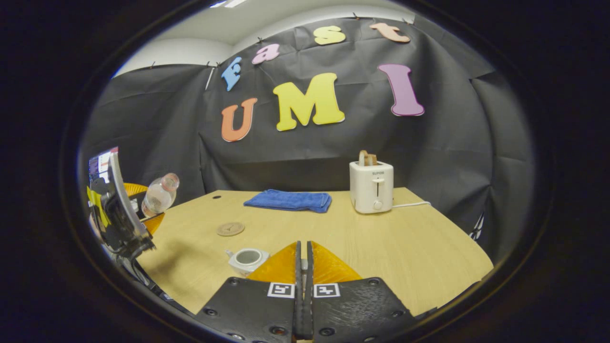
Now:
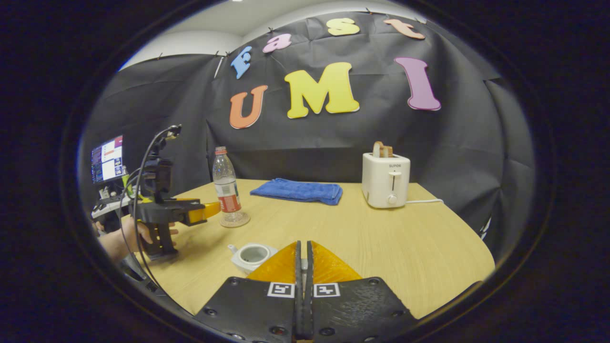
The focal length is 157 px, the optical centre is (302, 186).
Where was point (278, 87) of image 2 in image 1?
[267, 100]
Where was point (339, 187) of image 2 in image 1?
[328, 195]
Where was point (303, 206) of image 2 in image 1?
[293, 215]
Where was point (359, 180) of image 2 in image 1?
[347, 188]
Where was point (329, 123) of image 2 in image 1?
[316, 134]
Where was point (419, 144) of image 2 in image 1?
[403, 150]
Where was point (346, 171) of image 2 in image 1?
[334, 180]
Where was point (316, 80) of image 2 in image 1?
[303, 92]
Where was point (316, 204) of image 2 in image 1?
[306, 212]
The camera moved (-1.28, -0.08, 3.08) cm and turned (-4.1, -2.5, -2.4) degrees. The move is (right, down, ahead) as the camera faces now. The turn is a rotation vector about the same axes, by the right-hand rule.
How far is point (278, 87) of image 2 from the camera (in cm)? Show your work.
Same point in image 1: (267, 100)
Lens distortion: too large to triangulate
Depth ≈ 77.5 cm
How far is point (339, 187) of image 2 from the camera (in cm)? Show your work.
Same point in image 1: (328, 195)
Lens distortion: small
With the camera's turn undone = (328, 195) rotated by (4.1, 2.5, 2.4) degrees = (335, 185)
Shift in x = 335 − 339 = -4 px, too small to triangulate
Depth ≈ 62.8 cm
